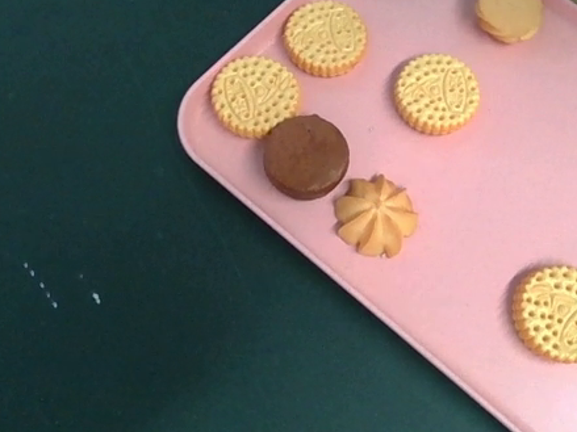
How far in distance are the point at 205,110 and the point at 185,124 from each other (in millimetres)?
14

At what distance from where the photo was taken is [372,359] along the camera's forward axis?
27.8 centimetres

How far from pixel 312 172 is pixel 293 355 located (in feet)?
0.298

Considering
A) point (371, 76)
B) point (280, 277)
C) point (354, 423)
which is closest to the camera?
point (354, 423)

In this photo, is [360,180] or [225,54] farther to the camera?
[225,54]

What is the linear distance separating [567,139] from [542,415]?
0.489 feet

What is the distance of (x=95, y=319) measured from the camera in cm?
29.0

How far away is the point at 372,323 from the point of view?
283mm

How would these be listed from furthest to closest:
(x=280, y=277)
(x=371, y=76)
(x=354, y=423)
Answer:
(x=371, y=76) > (x=280, y=277) > (x=354, y=423)

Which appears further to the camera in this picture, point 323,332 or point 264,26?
point 264,26

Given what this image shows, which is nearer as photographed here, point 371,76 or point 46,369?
point 46,369

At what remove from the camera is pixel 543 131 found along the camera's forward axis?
0.310 metres

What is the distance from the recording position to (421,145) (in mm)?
310

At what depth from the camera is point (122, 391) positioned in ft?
0.913

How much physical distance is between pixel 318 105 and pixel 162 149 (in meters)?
0.089

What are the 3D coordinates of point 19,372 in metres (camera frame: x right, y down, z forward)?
(-0.129, 0.075, 0.283)

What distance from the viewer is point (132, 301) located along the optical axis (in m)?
0.292

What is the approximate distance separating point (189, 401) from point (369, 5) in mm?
243

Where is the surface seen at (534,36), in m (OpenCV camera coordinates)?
(0.146, -0.107, 0.329)

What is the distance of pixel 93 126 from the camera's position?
0.323 meters

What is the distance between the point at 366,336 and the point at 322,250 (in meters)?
0.049

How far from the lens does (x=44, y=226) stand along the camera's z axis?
30.6 centimetres

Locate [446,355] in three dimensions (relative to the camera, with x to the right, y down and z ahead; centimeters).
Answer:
(7.7, 6.8, 27.5)
